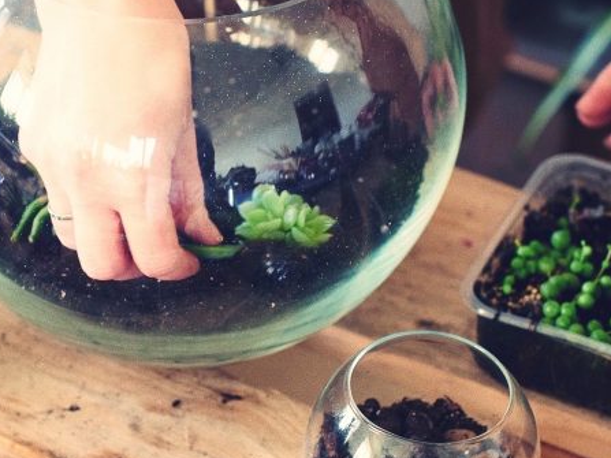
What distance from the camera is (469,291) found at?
95 cm

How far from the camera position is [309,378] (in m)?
0.97

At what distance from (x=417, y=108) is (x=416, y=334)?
14 centimetres

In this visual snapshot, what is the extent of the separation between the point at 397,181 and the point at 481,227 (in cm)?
27

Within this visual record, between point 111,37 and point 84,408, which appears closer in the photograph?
point 111,37

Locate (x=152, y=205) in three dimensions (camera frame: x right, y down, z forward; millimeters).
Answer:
(-83, -13, 745)

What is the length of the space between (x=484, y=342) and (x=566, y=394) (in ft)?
0.21

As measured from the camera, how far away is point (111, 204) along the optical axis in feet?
2.46

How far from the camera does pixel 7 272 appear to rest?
33.3 inches

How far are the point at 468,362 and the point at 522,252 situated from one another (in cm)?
13

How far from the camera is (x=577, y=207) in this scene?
104 cm

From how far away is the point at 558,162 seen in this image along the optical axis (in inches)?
41.9

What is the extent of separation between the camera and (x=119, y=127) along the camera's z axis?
731 mm

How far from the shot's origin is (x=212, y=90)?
763 millimetres

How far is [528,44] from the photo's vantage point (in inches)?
97.9

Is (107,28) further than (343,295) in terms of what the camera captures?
No

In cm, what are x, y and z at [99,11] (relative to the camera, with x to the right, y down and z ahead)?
(-11, -12, 73)

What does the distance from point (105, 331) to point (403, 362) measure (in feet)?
0.61

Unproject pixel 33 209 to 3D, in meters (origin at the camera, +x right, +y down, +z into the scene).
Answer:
(-0.16, -0.01, 0.81)

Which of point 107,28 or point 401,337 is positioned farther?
point 401,337

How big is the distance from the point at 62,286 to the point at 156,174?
0.12 meters
